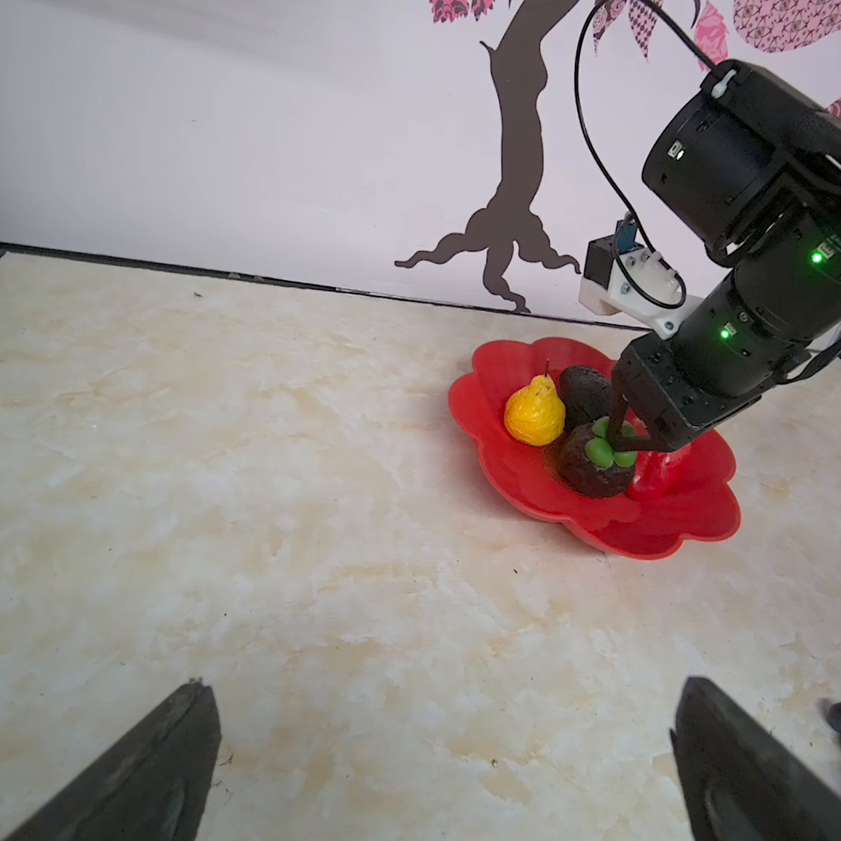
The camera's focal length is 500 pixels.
Ignoring sideways offset, the yellow pear located at (534, 417) is ahead of the fingertips along the gripper's axis by 33.5 centimeters.
Ignoring sideways offset, the dark green-capped fruit located at (589, 470) is ahead of the fingertips along the gripper's axis by 28.5 centimeters.
Seen from the wrist camera, the dark green-capped fruit located at (589, 470) is offset from the fingertips by 12.2 centimeters right.
The lateral shift required before the jaws line up with the yellow pear located at (534, 417) is 8.4 centimeters right.
